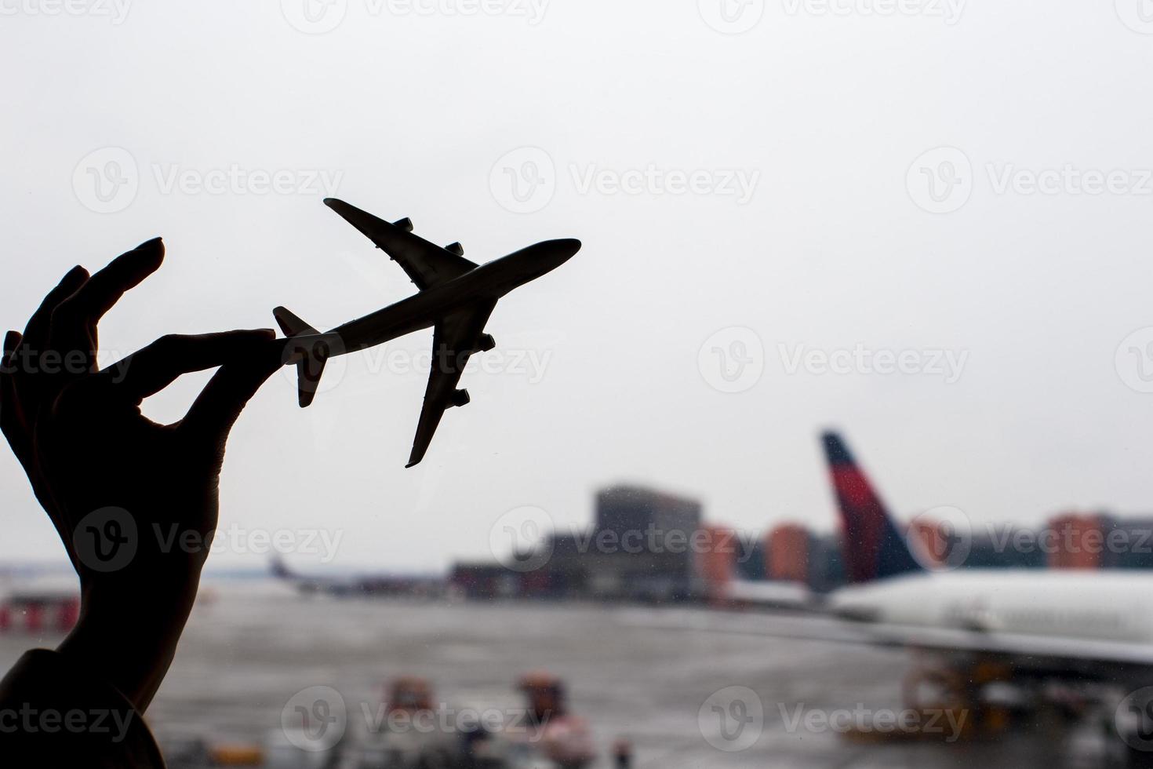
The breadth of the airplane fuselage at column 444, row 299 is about 1.4 cm.
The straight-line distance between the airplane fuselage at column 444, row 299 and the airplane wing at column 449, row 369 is 4.0 cm.
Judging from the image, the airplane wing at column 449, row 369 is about 8.3 cm long.
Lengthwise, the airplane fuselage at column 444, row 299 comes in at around 13.5 cm.
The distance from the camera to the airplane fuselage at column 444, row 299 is 48.1 cm.
